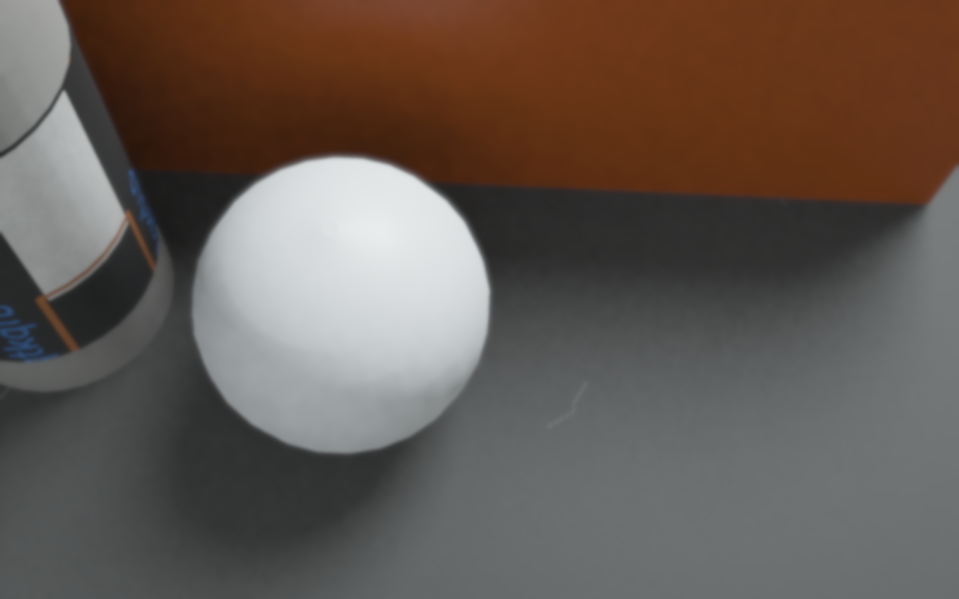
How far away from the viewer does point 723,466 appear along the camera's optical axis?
223 mm

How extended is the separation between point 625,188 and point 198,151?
10.1 centimetres

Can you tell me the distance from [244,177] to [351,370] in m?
0.09

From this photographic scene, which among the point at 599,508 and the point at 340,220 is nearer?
the point at 340,220

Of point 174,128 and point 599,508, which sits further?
point 174,128

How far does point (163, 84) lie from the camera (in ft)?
0.74

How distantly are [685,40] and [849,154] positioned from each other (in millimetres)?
57

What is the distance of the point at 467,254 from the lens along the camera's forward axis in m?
0.19

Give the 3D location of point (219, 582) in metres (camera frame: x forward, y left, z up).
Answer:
(0.208, 0.051, -0.056)

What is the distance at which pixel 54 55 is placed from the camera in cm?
16.4

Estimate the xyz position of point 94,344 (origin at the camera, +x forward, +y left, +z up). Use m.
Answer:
(0.215, 0.079, -0.009)

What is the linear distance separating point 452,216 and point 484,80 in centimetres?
3.8

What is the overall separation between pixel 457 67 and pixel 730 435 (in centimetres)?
9.7

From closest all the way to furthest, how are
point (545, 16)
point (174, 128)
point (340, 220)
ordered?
point (340, 220) < point (545, 16) < point (174, 128)

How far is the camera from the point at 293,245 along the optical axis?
17.9cm

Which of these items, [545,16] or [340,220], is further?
[545,16]

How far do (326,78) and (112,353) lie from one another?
0.07 metres

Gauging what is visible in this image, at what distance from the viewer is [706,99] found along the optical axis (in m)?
0.22

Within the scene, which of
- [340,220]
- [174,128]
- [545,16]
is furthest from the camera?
[174,128]

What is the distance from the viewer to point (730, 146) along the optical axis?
238 millimetres

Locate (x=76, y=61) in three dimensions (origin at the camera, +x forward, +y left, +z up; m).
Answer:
(0.174, 0.067, 0.039)

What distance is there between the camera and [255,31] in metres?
0.21

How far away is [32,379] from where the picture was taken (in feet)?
0.72
